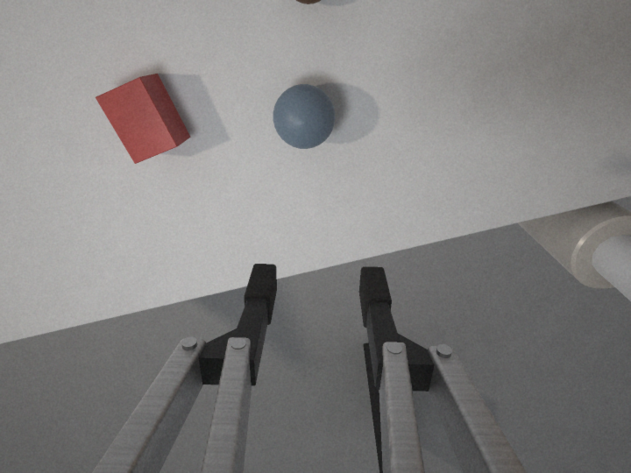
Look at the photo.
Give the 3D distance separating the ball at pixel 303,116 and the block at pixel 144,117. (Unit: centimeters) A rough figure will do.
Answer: 14 cm.
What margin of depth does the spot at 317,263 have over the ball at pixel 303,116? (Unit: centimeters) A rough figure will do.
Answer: 13 cm.
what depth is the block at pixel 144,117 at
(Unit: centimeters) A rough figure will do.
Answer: 36 cm.
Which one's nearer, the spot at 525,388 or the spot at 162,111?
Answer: The spot at 162,111.
